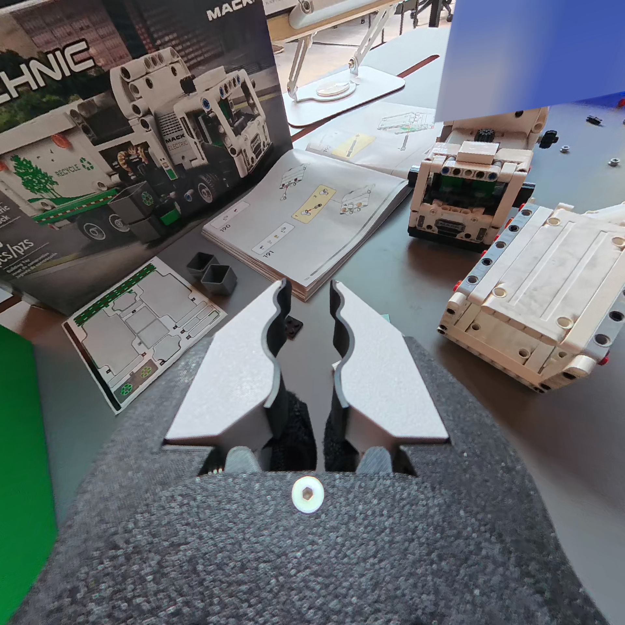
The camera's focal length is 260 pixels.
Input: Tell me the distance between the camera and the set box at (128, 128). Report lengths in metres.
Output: 0.241
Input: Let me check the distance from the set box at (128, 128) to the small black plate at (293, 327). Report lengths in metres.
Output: 0.238
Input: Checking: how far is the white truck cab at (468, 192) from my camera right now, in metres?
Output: 0.214
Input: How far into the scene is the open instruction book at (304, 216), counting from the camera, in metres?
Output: 0.301
